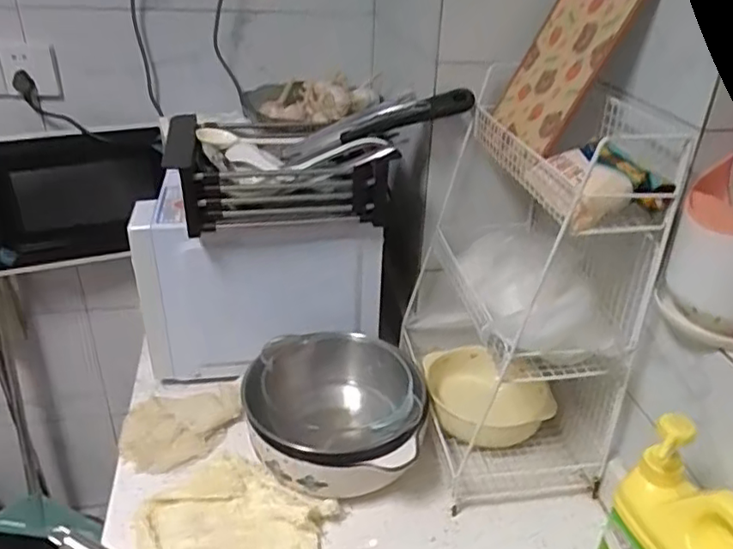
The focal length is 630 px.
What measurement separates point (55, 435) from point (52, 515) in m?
0.18

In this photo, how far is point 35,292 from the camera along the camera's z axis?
123.4 cm

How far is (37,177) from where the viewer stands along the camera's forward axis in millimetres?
1113

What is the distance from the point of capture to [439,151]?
86.4 cm

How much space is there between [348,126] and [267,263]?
0.702ft

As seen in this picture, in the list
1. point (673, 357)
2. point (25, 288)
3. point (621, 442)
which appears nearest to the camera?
point (673, 357)

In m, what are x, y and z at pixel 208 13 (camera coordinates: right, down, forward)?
(-0.283, -0.469, 1.131)

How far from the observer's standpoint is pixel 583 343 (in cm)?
64.6

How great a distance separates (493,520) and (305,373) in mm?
299

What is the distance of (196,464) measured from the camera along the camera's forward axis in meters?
0.78

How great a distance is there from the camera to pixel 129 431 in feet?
2.73

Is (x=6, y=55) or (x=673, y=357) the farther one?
(x=6, y=55)

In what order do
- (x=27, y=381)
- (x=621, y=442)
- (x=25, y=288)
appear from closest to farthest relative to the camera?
1. (x=621, y=442)
2. (x=25, y=288)
3. (x=27, y=381)

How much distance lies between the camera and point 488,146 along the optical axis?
79.5 cm

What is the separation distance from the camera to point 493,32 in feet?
2.52

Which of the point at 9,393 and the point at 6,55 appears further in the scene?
the point at 9,393

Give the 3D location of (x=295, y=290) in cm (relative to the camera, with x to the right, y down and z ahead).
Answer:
(-10.3, 2.3, 91.6)

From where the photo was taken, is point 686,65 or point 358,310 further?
point 358,310

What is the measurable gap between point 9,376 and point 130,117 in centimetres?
61.1

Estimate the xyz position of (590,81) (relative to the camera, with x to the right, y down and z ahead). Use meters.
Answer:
(0.230, -0.198, 0.645)

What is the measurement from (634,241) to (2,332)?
1.21m

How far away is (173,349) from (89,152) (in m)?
0.38

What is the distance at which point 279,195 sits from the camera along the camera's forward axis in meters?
0.77
